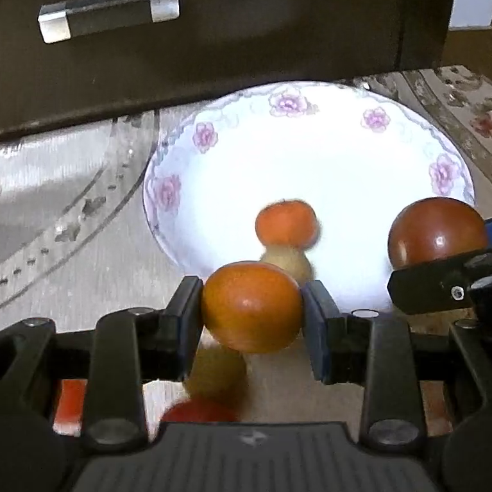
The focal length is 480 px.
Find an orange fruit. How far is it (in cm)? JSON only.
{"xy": [249, 301], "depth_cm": 13.6}
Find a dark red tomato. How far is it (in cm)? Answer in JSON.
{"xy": [439, 226], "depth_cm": 16.3}
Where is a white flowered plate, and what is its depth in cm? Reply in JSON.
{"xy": [349, 151], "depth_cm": 30.3}
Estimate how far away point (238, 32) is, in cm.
32.5
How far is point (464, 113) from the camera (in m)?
0.347
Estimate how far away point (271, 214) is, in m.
0.236
